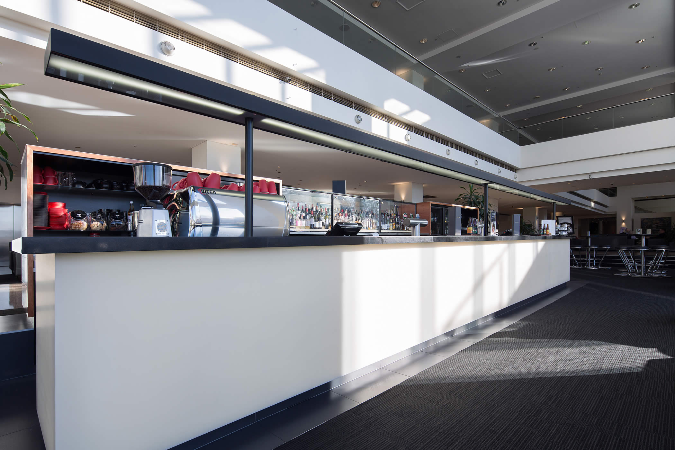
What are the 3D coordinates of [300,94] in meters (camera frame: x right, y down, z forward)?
(-0.60, -2.12, 5.53)

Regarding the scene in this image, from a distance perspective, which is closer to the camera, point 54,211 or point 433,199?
point 54,211

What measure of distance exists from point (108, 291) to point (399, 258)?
1.83 m

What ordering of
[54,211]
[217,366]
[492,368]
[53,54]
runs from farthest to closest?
[54,211], [492,368], [217,366], [53,54]

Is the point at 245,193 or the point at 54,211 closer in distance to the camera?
the point at 245,193

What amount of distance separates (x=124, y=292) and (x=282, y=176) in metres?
9.33

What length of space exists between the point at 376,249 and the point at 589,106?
51.0 feet

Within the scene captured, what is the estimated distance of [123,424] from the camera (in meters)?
1.28

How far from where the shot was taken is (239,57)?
4832 millimetres

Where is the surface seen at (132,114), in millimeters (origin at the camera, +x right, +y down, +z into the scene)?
(-2922, -1574, 4883)

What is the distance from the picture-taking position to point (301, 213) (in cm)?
631

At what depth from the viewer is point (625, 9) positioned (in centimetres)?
802

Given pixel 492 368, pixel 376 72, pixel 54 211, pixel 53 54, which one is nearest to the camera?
pixel 53 54

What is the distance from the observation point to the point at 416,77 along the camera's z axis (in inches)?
319

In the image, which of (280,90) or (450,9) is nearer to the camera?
(280,90)

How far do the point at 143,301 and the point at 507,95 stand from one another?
14030 mm

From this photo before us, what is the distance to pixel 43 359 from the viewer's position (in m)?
1.47

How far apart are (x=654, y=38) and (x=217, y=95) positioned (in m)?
12.5

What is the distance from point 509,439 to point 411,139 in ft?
23.0

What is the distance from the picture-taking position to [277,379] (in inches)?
70.0

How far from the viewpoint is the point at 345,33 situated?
6.26 metres

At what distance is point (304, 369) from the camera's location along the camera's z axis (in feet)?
6.28

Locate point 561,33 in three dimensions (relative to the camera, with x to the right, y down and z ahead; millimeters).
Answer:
(5806, -4948, 8867)
